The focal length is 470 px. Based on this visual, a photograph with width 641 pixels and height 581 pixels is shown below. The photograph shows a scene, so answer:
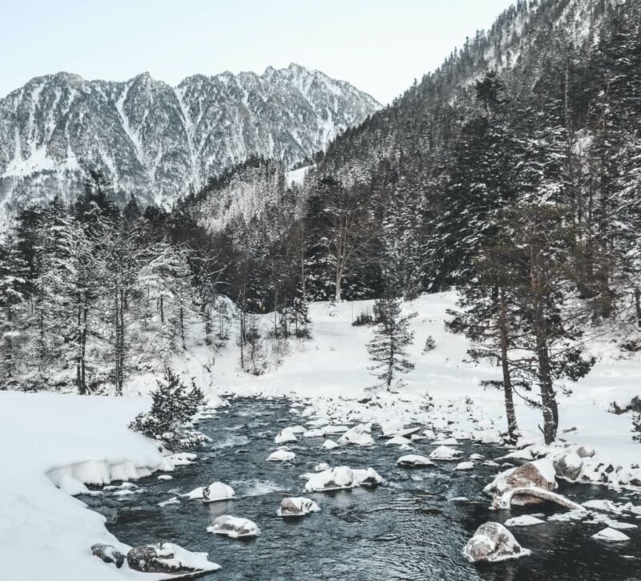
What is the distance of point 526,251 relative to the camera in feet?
61.9

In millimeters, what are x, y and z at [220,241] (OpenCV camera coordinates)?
(-13829, -6776, 65625)

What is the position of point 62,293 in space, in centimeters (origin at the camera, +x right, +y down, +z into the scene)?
(-1854, 23, 3406)

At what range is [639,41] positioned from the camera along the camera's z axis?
5156 cm

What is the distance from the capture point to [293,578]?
31.6 feet

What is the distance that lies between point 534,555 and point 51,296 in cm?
3602

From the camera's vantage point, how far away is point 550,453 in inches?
690

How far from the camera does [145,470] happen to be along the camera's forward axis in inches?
677

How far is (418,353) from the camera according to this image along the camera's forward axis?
3956 cm

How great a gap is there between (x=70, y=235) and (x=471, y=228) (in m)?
33.3

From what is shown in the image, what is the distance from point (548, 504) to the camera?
13.3 meters

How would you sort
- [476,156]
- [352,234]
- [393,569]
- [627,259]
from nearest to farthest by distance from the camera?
[393,569] < [627,259] < [476,156] < [352,234]

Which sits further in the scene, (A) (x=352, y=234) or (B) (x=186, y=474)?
(A) (x=352, y=234)

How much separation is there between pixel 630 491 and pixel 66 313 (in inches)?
1347

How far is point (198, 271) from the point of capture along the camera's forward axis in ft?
188

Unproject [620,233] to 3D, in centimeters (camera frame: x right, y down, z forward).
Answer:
(1986, -376, 3133)

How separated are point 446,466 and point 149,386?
26.4 metres

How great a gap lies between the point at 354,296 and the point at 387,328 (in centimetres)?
2495

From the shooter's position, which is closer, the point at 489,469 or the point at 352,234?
the point at 489,469

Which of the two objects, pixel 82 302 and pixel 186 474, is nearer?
pixel 186 474

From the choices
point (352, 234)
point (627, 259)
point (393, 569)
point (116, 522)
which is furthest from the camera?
point (352, 234)

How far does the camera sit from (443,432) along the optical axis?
22906 millimetres

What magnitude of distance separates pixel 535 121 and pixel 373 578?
214 ft
